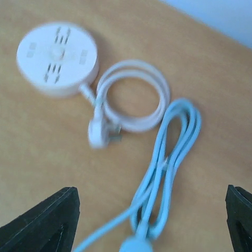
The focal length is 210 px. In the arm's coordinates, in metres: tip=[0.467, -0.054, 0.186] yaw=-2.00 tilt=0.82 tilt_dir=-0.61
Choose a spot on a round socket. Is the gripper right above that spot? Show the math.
Round socket: at (57, 55)
Going straight down, the gripper lands at: (125, 199)
Offset right in the image ≈ -0.103 m
Offset up in the image ≈ 0.182 m
Image right, in the arm's axes = (cos(yaw), sin(yaw)) = (cos(-2.00), sin(-2.00)) = (-0.416, -0.909)
Image up, in the arm's axes = (-sin(yaw), cos(yaw)) = (0.909, -0.416)
Move = offset right * image right + offset up * image up = -0.103 * (-0.416, -0.909) + 0.182 * (0.909, -0.416) = (0.208, 0.018) m
New position = tip + move = (0.467, -0.054) + (0.208, 0.018) = (0.675, -0.036) m
Distance to move = sqrt(0.208^2 + 0.018^2) = 0.209 m
Lined up (within 0.02 m)? 0.209 >= 0.02, so no
